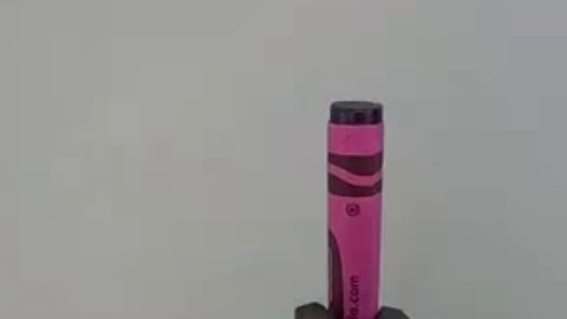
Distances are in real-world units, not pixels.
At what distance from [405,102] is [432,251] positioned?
4.6 cm

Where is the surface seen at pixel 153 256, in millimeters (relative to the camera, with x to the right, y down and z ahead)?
(-38, 28, 179)

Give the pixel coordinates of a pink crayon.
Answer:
(354, 211)

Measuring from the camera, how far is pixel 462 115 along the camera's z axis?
191 millimetres

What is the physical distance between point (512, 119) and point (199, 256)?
10.4cm

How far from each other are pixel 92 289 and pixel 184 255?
0.03 m

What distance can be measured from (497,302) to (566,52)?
8.2 centimetres

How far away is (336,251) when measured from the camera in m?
0.10

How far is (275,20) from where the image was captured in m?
0.20

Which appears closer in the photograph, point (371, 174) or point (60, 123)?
point (371, 174)

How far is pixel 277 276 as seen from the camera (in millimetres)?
178

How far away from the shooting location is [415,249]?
7.10 inches

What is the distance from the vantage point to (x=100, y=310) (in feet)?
0.57

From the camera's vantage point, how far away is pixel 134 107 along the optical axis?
190 mm

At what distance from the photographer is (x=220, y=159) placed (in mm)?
186

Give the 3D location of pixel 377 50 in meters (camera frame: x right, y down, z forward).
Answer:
(0.029, -0.033, 0.196)

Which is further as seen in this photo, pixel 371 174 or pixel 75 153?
pixel 75 153
